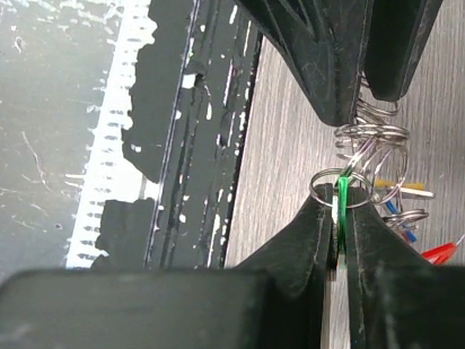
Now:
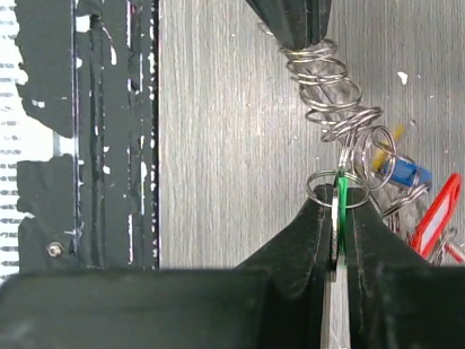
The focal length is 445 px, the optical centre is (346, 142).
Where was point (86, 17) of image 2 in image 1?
[192, 75]
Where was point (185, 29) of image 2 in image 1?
[278, 93]
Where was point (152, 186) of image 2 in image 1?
[222, 241]
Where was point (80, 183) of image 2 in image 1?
[156, 228]
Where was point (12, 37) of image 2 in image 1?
[128, 88]
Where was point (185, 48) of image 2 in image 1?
[275, 110]
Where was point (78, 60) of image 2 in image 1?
[178, 112]
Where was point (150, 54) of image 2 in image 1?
[242, 113]
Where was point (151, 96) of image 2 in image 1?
[236, 152]
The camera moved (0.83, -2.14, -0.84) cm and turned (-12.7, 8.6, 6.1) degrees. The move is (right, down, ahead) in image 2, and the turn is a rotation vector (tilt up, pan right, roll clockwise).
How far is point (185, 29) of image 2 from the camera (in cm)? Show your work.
In image 1: (278, 93)
Lens distortion: small
With the camera's turn undone = (278, 93) rotated by (12.7, -8.6, -6.1) degrees = (191, -3)
Shift in y = -3 - 29 = -32 px
Pixels from centre = -3 - 142 = -145 px
Depth = (focal length · move down - pixels from centre · move ahead) / shift = (445 · (-2.14) - (-145) · (-0.84)) / (-32) = (-952.3 - 121.8) / (-32) = -1074.1 / (-32) = 33.6 cm
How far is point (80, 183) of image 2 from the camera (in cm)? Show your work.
In image 1: (156, 228)
Lens distortion: small
With the camera's turn undone = (156, 228) rotated by (12.7, -8.6, -6.1) degrees = (83, 155)
Shift in y = 155 - 183 = -28 px
Pixels from centre = 155 - 142 = 13 px
Depth = (focal length · move down - pixels from centre · move ahead) / shift = (445 · (-2.14) - 13 · (-0.84)) / (-28) = (-952.3 - (-10.92)) / (-28) = -941.38 / (-28) = 33.6 cm
